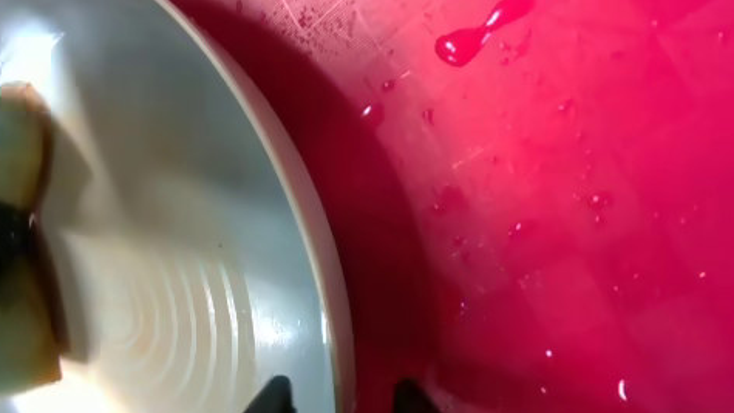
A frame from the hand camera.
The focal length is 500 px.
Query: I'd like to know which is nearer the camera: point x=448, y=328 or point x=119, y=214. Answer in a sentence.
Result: Point x=448, y=328 is closer to the camera.
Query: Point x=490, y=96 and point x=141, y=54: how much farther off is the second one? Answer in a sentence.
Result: Point x=141, y=54 is 2.8 centimetres farther back.
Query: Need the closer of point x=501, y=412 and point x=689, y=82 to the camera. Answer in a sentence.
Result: The nearer one is point x=689, y=82.
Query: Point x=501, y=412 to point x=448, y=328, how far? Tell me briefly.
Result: About 1.9 centimetres, straight-line.
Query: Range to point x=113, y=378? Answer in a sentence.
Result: It's roughly 14.5 centimetres from the lens.
